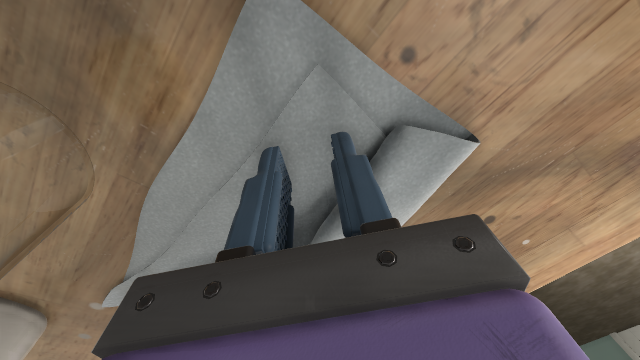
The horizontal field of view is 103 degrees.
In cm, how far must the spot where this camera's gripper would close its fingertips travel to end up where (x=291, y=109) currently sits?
3.3

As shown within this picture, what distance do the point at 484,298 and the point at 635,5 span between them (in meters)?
0.20

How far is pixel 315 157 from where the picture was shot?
17.6 cm

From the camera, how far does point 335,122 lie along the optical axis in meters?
0.16

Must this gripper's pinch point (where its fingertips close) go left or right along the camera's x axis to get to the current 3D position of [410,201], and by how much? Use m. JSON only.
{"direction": "right", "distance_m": 0.068}

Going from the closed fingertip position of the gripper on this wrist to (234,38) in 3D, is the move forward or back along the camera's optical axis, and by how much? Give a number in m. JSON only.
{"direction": "back", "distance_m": 0.020}

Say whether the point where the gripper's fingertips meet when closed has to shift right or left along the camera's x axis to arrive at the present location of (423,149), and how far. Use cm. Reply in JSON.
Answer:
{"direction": "right", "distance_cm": 7.0}

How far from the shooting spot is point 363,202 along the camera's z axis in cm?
9.1

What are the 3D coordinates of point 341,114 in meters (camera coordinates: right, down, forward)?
(0.013, -0.041, 0.159)

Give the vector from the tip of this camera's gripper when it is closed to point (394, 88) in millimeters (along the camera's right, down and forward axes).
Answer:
(50, -43, 0)

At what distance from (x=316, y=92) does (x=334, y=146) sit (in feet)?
0.13

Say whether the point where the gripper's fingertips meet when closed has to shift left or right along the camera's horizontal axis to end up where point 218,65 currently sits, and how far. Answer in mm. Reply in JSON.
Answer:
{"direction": "left", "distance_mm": 49}

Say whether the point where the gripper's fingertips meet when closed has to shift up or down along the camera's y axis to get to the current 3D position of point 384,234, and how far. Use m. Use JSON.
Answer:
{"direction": "down", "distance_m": 0.026}

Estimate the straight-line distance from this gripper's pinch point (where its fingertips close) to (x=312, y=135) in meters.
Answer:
0.02

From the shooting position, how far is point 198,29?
131mm

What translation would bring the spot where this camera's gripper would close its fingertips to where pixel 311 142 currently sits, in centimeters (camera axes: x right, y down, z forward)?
(0.0, -1.3, 1.6)

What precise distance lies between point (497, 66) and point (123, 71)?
8.35 inches

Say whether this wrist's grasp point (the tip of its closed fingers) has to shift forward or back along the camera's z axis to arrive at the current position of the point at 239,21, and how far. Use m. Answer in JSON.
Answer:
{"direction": "back", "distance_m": 0.024}

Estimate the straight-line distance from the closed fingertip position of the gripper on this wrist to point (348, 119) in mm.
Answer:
36

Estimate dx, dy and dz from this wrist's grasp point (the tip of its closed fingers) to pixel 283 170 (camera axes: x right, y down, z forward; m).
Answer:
(-0.015, 0.006, -0.009)
